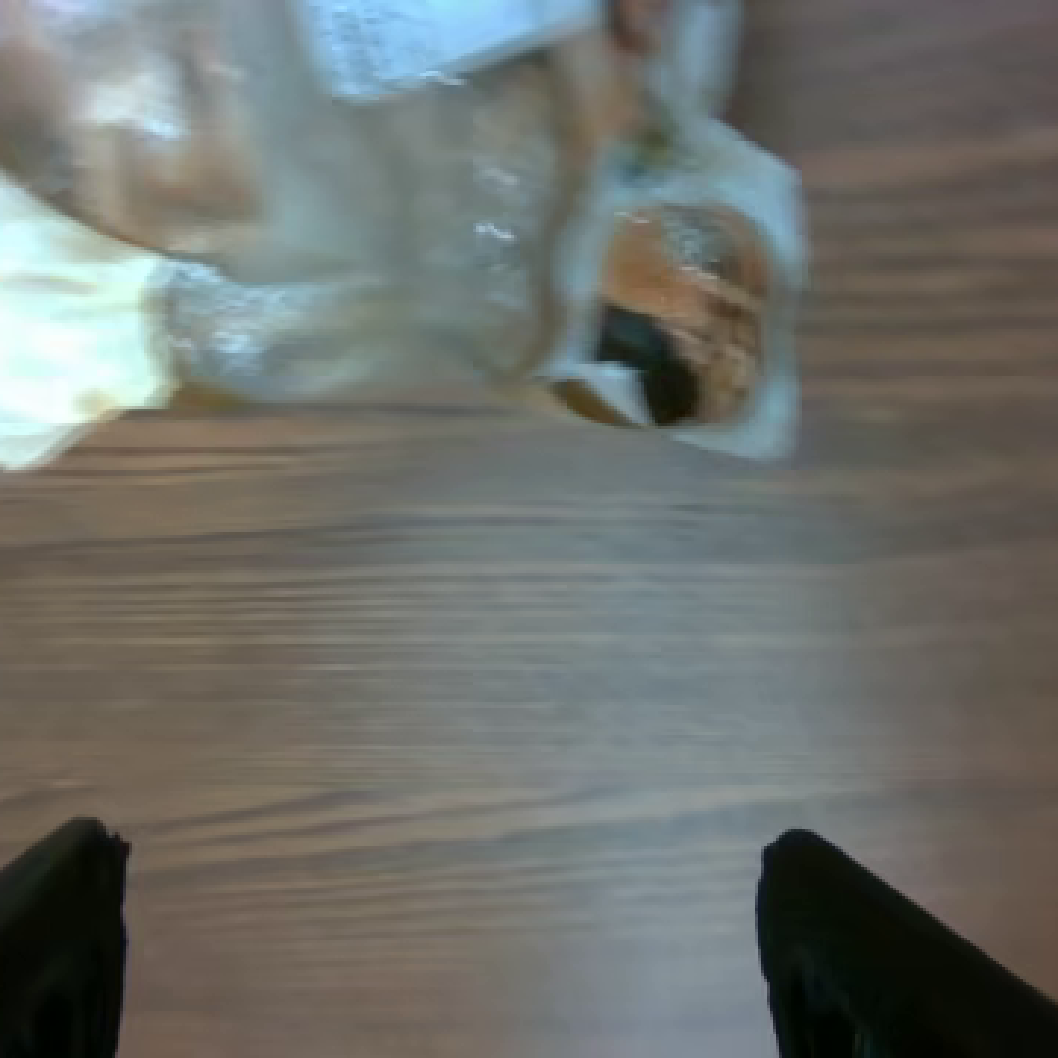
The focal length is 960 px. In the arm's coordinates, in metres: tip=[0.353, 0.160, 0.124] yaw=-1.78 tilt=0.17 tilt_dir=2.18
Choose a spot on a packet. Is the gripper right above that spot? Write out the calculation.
Packet: at (136, 160)
Spot straight below the gripper: (540, 372)
Gap right in the image ≈ -0.073 m
Gap up in the image ≈ 0.046 m
Image right, in the arm's axes = (cos(yaw), sin(yaw)) = (cos(-1.78), sin(-1.78)) = (-0.208, -0.978)
Image up, in the arm's axes = (-sin(yaw), cos(yaw)) = (0.978, -0.208)
Move = gap right × image right + gap up × image up = -0.073 × (-0.208, -0.978) + 0.046 × (0.978, -0.208) = (0.060, 0.062) m
Target = tip + move = (0.353, 0.160) + (0.060, 0.062) = (0.413, 0.222) m
Length of the move = √(0.060² + 0.062²) = 0.086 m
Lined up (within 0.02 m)? 0.086 ≥ 0.02, so no
